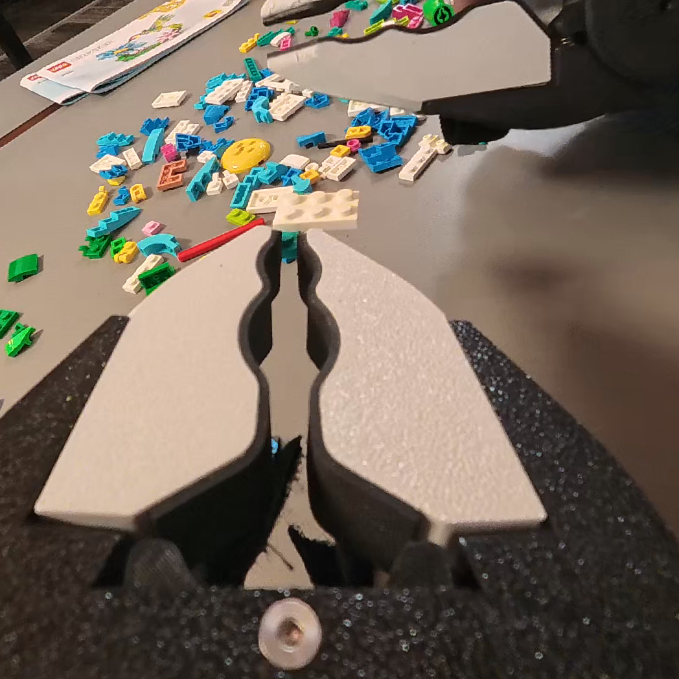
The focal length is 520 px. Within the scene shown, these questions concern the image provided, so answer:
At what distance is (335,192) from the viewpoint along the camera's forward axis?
0.850 ft

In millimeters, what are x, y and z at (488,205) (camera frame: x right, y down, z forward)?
(64, -61, 234)

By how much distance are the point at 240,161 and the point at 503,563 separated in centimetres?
27.2

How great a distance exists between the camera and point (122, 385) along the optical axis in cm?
8.0

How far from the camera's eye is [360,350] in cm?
9.0

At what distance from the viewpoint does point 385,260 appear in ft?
0.75

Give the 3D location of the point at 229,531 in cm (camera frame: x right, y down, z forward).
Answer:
(-1.6, 2.6, 7.7)

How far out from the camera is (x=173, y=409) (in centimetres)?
7.7

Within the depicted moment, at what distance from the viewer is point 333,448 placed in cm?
7.5

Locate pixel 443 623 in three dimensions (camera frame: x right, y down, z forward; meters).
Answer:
(0.009, 0.027, 0.056)

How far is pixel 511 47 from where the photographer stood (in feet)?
0.53

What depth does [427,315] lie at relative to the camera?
100 mm

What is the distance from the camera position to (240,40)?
42.1 centimetres
